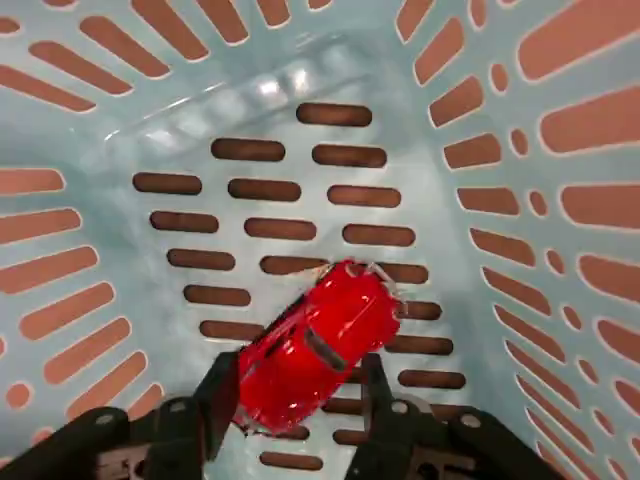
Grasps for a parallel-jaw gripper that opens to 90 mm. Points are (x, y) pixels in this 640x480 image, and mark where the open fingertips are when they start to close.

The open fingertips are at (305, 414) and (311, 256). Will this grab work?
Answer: No

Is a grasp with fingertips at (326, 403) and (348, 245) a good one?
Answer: No

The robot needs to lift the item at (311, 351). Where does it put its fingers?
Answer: [[267, 291], [352, 381]]

